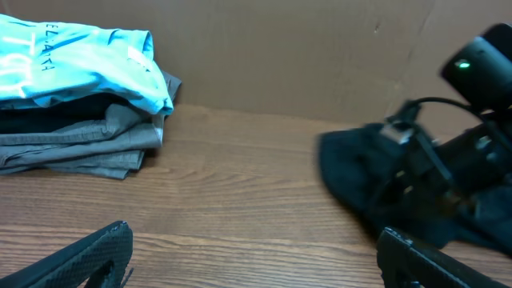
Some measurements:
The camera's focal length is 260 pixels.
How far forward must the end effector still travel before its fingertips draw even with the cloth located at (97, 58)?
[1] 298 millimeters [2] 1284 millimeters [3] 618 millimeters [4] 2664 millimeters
[1]
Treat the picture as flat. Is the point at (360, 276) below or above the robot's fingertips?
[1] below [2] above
[1]
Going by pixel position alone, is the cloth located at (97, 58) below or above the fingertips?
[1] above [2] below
[1]
